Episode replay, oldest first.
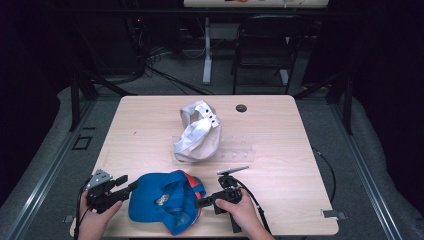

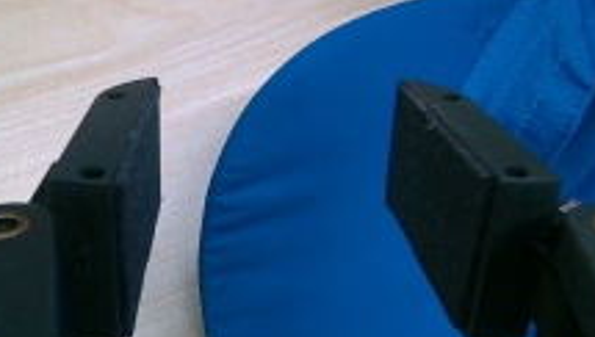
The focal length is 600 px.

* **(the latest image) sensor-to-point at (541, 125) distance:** 16.8 cm
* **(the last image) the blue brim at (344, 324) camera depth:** 15.0 cm
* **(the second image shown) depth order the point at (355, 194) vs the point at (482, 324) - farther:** the point at (355, 194)
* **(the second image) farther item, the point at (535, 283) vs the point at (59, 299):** the point at (535, 283)
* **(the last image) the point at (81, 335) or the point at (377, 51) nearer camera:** the point at (81, 335)
